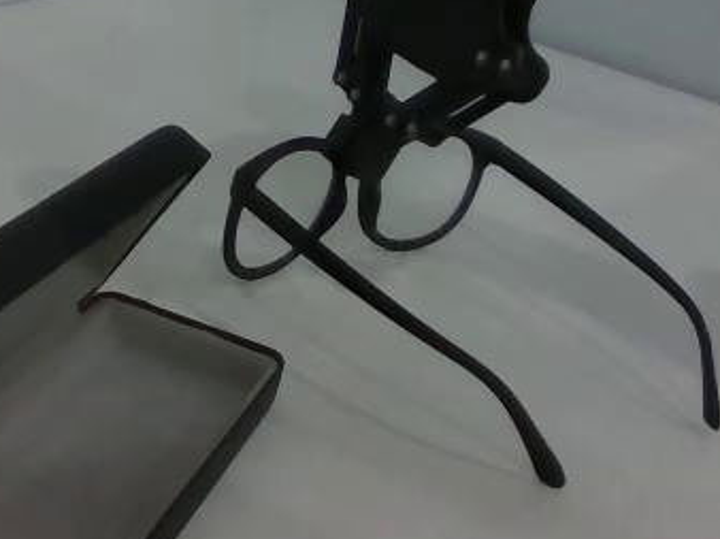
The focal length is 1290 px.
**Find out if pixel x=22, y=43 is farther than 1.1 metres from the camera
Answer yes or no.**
No

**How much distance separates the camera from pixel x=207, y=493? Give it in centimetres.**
35.9 centimetres

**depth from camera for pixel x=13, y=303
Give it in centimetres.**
27.8 centimetres

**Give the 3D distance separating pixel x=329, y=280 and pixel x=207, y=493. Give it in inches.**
6.1 inches

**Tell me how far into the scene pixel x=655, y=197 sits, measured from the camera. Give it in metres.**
0.681 metres

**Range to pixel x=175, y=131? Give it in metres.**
0.360 metres

